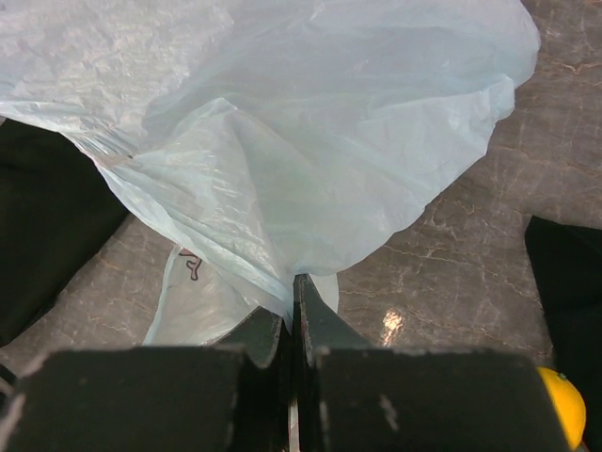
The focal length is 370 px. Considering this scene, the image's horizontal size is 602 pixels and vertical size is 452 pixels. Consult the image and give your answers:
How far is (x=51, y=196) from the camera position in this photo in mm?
398

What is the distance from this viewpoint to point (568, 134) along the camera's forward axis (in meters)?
0.34

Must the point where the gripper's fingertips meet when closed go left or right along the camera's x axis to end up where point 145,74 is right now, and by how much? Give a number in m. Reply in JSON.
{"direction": "left", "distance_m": 0.077}

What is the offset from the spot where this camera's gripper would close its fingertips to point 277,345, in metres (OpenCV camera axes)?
(-0.003, 0.004, -0.071)

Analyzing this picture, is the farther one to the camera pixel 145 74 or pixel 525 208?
pixel 525 208

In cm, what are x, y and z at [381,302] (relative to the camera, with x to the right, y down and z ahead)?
(8.2, 7.5, 36.6)

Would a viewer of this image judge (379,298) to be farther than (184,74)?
Yes

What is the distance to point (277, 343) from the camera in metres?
0.08

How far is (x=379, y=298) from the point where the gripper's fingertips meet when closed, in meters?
0.24

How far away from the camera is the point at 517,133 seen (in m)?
0.35

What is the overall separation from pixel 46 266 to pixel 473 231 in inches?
17.84

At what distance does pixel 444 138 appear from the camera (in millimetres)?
198

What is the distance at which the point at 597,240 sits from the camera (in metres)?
0.32

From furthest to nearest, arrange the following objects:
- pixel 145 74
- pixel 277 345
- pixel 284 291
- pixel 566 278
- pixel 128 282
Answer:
pixel 128 282, pixel 566 278, pixel 145 74, pixel 284 291, pixel 277 345

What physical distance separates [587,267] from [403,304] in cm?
16.3

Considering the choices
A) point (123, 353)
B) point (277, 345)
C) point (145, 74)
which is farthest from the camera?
point (145, 74)

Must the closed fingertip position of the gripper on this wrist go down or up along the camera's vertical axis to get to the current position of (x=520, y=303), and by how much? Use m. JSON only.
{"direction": "down", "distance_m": 0.051}

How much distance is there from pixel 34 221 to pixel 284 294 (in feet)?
1.32

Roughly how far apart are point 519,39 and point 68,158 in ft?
1.43

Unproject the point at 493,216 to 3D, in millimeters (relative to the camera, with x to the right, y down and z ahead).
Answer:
(186, -10, 350)

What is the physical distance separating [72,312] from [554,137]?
54.5 centimetres

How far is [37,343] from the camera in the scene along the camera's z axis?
1.429ft

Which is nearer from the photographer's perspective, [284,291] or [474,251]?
[284,291]

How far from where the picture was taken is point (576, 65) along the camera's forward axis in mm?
341

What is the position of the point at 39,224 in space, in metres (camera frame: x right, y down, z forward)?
(-0.284, -0.003, 0.397)

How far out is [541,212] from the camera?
0.34m
